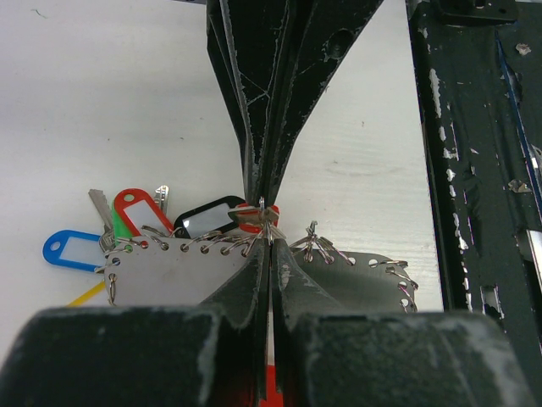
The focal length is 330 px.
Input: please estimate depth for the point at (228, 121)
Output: Close to 0.236 m.
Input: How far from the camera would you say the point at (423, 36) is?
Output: Roughly 0.278 m from the viewpoint.
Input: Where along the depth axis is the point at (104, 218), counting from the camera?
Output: The point at (104, 218) sits about 0.204 m away.
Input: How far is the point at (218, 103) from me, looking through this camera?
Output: Depth: 0.242 m.
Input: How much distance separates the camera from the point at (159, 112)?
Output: Roughly 0.236 m.
